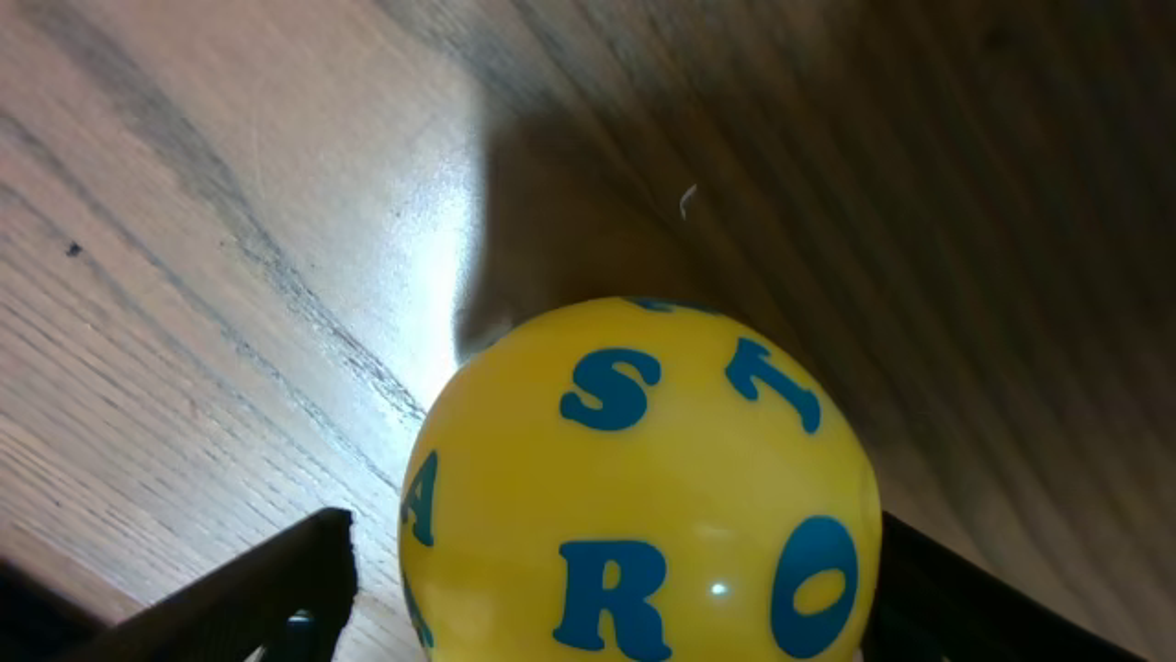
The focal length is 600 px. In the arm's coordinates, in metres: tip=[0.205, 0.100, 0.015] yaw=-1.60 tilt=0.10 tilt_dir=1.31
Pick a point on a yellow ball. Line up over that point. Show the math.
Yellow ball: at (644, 515)
Going straight down, the gripper lands at: (603, 435)
Offset right in the image ≈ 0.008 m
Offset up in the image ≈ 0.030 m, ignoring height (the point only appears below the landing spot because of the viewpoint)
Image right, in the arm's axes = (cos(yaw), sin(yaw)) = (cos(-1.60), sin(-1.60)) = (-0.029, -1.000)
Image up, in the arm's axes = (-sin(yaw), cos(yaw)) = (1.000, -0.029)
Move = offset right × image right + offset up × image up = 0.008 × (-0.029, -1.000) + 0.030 × (1.000, -0.029) = (0.030, -0.009) m
Target = tip + move = (0.205, 0.100) + (0.030, -0.009) = (0.235, 0.091) m
Distance to move = √(0.030² + (-0.009)²) = 0.031 m
Lined up to begin with (within 0.02 m)? 0.031 ≥ 0.02, so no
